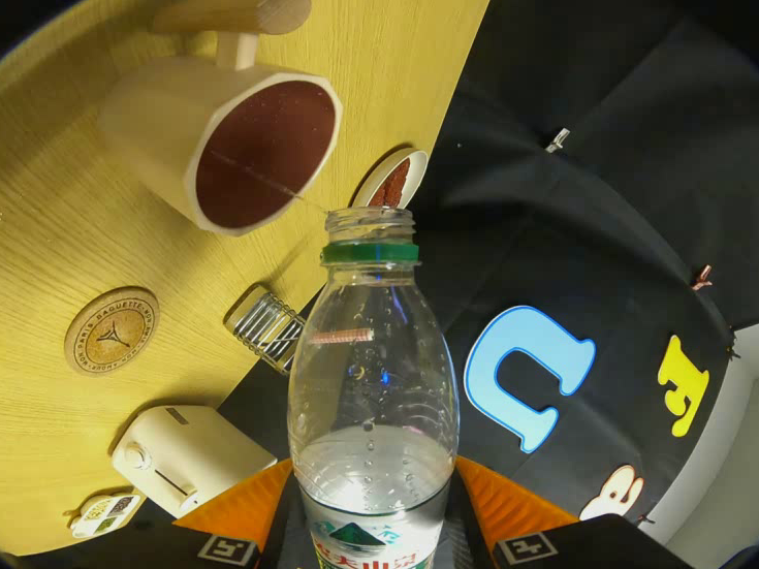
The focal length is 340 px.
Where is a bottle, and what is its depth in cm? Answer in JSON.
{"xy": [372, 385], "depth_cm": 9.6}
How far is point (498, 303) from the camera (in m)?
0.727
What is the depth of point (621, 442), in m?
0.685
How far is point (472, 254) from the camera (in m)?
0.756
